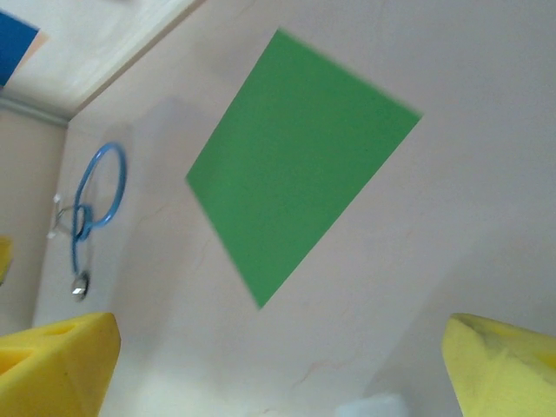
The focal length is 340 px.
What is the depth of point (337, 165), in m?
0.267
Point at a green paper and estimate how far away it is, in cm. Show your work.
Pixel: (306, 132)
Edges: (218, 233), (349, 73)
Size in pixels = √((349 − 218)² + (233 − 73)²) = 207 px
True size ≈ 19.3 cm
Depth = focal length × true size ÷ size in pixels = 340 × 19.3 ÷ 207 = 31.7 cm
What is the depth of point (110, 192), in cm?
55.2
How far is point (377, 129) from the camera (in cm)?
25.0
